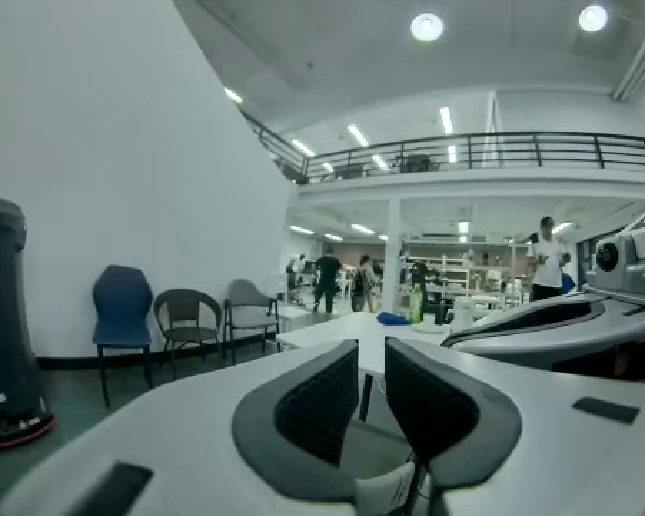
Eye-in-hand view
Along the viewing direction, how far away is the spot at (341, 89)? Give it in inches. 184.1 inches
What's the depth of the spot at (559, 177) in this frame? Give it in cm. 211.8 centimeters
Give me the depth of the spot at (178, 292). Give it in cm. 178.1 centimeters
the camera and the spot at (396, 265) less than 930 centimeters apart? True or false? True
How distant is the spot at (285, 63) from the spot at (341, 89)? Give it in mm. 1606 millimeters
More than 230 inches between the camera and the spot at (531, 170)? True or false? False
